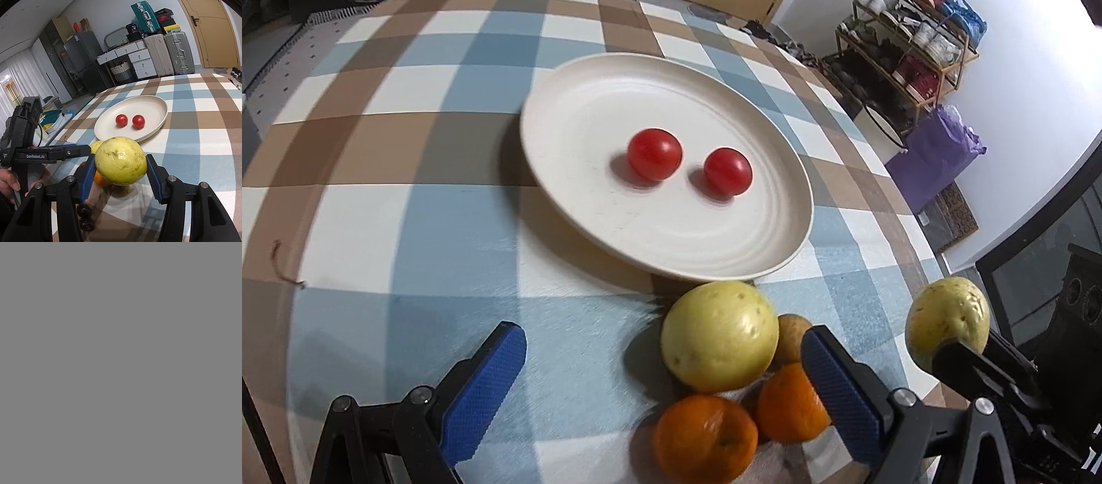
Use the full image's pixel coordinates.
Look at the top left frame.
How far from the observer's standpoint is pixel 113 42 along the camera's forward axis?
6.389 ft

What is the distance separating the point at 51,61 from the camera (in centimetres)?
239.8

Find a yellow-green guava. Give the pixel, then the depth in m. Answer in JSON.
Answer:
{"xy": [120, 161], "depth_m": 0.090}

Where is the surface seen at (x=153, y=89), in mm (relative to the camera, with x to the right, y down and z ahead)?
(128, -124, 426)

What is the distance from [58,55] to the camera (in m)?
2.21

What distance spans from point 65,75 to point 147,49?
2.14m

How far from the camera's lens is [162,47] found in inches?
53.21

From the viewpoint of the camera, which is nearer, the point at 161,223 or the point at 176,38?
the point at 161,223

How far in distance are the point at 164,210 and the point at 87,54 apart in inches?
93.01

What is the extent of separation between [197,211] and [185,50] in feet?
5.96

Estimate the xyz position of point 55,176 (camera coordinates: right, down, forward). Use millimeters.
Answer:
(-173, 143, 239)

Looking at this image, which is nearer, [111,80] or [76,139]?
[76,139]

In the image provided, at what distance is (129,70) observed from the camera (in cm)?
194.0

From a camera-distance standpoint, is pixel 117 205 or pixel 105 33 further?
pixel 105 33

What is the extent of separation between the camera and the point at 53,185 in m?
0.07

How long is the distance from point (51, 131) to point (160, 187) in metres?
0.90

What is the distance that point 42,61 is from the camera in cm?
246.8

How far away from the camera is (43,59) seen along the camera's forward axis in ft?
7.87
